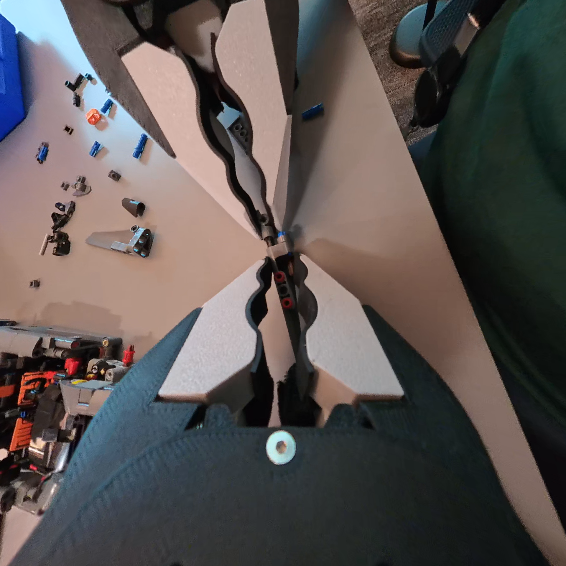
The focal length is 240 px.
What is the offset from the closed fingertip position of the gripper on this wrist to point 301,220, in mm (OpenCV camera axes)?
(13, -28, 14)

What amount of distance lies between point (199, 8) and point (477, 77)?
125mm

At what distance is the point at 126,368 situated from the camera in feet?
0.579

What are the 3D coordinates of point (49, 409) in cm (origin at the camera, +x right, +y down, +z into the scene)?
(-15.9, 8.7, 16.2)

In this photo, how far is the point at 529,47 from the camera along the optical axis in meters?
0.083

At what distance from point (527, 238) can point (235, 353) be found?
4.46 inches

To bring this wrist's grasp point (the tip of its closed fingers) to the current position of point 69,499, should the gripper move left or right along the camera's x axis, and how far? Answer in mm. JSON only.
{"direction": "left", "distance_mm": 41}

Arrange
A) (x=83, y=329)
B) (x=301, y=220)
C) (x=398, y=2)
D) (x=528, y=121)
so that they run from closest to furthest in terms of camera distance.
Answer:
(x=528, y=121) < (x=301, y=220) < (x=83, y=329) < (x=398, y=2)

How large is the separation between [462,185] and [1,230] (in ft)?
1.565

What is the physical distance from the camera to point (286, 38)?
10.0cm

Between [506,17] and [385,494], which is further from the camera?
[506,17]

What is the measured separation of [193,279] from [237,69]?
5.30 inches

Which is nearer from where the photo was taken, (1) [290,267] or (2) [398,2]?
(1) [290,267]

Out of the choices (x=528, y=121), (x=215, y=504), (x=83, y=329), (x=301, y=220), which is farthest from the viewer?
(x=83, y=329)

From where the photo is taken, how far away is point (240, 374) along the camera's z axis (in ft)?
0.223

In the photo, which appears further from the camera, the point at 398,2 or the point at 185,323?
the point at 398,2

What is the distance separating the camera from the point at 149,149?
228 mm

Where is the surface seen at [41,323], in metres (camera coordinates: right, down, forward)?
(-0.251, 0.042, 0.246)

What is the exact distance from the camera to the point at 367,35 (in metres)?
0.971

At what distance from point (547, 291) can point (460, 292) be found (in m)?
0.041

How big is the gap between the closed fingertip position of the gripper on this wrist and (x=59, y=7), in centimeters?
50.5

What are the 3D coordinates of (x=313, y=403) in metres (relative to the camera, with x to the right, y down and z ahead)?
(0.018, 0.072, 0.142)

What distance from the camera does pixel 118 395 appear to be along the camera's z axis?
63 millimetres

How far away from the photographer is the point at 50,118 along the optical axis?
0.294 metres

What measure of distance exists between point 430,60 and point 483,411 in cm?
28.1

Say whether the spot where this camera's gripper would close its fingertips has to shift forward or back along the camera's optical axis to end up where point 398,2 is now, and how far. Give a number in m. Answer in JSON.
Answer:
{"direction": "forward", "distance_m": 0.793}

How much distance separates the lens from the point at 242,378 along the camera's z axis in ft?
0.222
